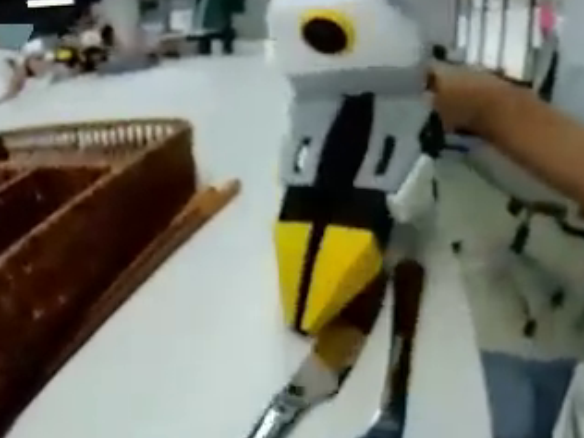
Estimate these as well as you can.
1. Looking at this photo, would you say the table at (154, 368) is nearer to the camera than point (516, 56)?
yes
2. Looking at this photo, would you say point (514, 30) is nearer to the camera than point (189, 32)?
no
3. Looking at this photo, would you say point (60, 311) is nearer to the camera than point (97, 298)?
yes
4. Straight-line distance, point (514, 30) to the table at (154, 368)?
493 centimeters
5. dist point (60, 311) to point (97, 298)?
3 centimeters
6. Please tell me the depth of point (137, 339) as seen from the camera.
16 centimeters
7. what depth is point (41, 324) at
14 centimeters
